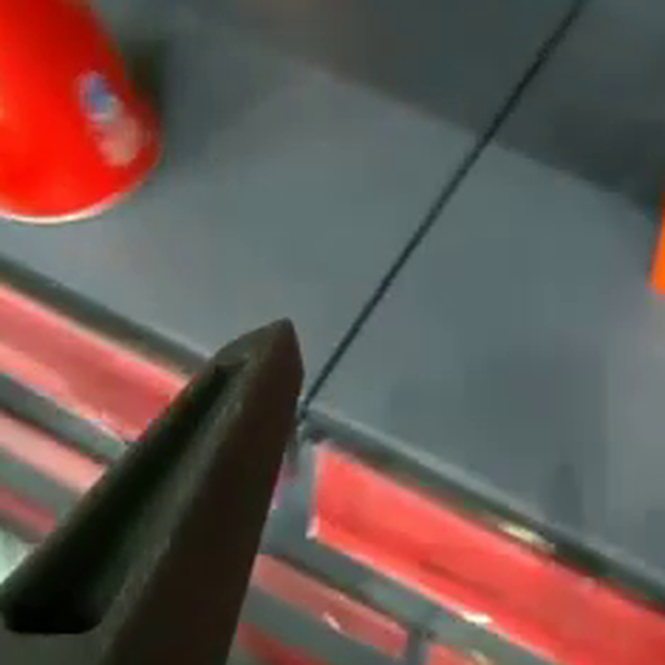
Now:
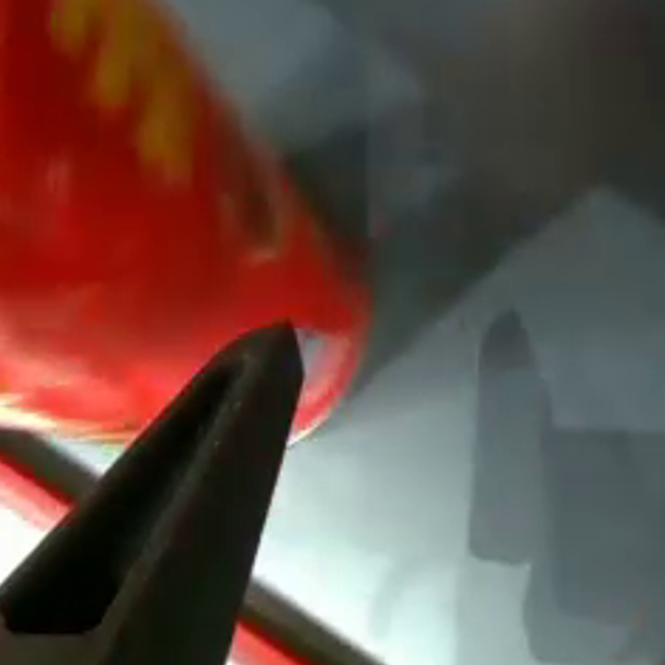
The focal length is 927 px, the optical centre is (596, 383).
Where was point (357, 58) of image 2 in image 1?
[160, 7]
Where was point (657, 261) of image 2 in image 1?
[359, 107]
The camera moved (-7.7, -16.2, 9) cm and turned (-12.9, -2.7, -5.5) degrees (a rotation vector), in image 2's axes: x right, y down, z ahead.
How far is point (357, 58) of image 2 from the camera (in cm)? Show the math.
Match in image 1: (160, 7)
Lens distortion: small
Corrected for the turn = (160, 7) rotated by (12.9, 2.7, 5.5) degrees = (211, -299)
Disparity in y = -299 − 58 = -357 px
Pixels from centre = -299 − 383 = -682 px
Depth = (focal length × move down − pixels from centre × move ahead) / disparity = (927 × (-16.2) − (-682) × 9) / (-357) = (-15017.4 − (-6138)) / (-357) = -8879.4 / (-357) = 24.9 cm
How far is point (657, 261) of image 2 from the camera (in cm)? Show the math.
Match in image 1: (359, 107)
Lens distortion: small
Corrected for the turn = (359, 107) rotated by (12.9, 2.7, 5.5) degrees = (424, -159)
Disparity in y = -159 − 261 = -420 px
Pixels from centre = -159 − 383 = -542 px
Depth = (focal length × move down − pixels from centre × move ahead) / disparity = (927 × (-16.2) − (-542) × 9) / (-420) = (-15017.4 − (-4878)) / (-420) = -10139.4 / (-420) = 24.1 cm
